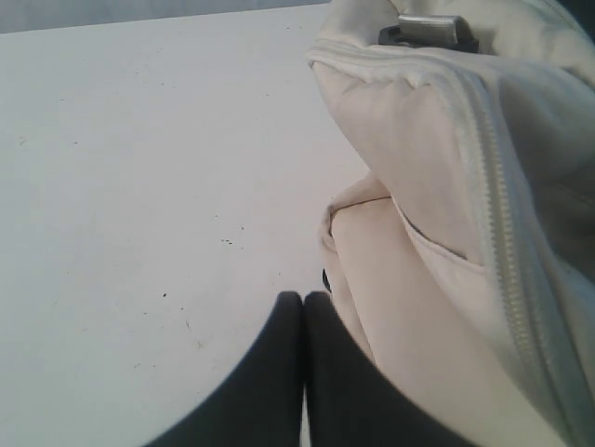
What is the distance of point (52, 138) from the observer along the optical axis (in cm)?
44.4

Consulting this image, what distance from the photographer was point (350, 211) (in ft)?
1.057

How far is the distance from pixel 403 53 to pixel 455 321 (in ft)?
0.545

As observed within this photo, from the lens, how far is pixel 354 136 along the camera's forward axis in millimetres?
175

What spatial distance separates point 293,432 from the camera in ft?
0.206

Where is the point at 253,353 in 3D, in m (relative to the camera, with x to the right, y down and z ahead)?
(-0.008, 0.028, 0.086)

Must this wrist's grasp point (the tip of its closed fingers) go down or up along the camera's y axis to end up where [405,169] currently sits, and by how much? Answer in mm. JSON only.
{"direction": "up", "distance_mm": 42}

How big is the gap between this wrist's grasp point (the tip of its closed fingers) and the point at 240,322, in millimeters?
162

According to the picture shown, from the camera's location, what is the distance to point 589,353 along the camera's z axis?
0.108m

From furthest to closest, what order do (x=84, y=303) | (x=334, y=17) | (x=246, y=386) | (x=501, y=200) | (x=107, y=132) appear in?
1. (x=107, y=132)
2. (x=84, y=303)
3. (x=334, y=17)
4. (x=501, y=200)
5. (x=246, y=386)

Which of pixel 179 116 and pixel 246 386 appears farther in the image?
pixel 179 116

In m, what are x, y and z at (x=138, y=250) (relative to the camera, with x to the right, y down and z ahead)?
(-0.111, 0.033, 0.324)

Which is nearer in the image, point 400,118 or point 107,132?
point 400,118

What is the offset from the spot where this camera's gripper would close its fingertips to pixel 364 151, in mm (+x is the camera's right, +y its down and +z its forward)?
(24, -51, 51)

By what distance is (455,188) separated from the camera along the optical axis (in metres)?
0.119

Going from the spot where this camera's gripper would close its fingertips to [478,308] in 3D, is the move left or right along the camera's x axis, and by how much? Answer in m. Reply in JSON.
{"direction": "right", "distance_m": 0.046}

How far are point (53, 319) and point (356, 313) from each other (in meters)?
0.185

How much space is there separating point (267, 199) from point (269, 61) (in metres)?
0.253

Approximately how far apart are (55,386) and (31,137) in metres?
0.285

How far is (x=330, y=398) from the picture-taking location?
0.071 metres

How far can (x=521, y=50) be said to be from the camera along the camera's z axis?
0.574 feet

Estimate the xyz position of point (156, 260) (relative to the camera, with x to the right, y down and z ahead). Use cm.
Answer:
(-9.6, 3.9, 31.5)

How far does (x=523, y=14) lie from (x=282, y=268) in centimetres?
19.5

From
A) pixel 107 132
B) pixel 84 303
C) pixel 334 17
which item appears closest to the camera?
pixel 334 17

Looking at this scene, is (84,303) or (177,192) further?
(177,192)

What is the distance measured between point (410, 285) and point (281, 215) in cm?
10.9

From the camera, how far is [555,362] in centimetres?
10.8
